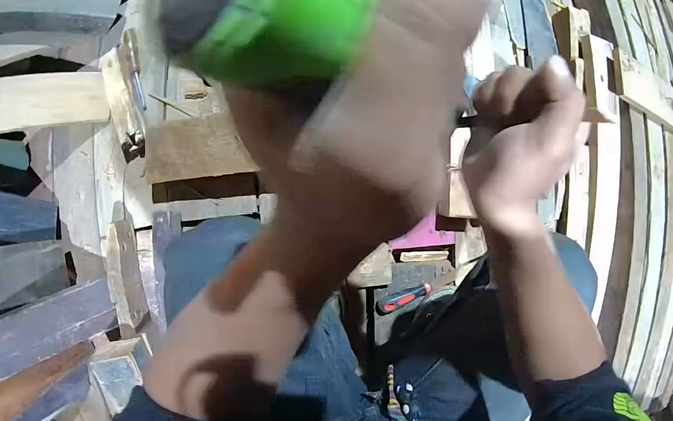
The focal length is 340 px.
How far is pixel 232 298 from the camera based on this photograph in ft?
0.49

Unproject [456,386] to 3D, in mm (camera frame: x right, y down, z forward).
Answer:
(140, 204, 344)

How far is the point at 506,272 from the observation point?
0.23 m

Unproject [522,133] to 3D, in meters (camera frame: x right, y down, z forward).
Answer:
(0.101, -0.046, 0.165)

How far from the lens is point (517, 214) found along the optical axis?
0.20m

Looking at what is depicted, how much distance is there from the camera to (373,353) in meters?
0.66

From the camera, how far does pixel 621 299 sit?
0.56m

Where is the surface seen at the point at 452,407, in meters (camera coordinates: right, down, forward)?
(0.139, 0.233, 0.342)

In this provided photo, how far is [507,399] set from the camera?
12.25 inches

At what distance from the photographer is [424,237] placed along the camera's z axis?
0.65m

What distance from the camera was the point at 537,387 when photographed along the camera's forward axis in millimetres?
239

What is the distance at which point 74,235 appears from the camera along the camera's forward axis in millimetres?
579

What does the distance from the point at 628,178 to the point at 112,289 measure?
1094 millimetres
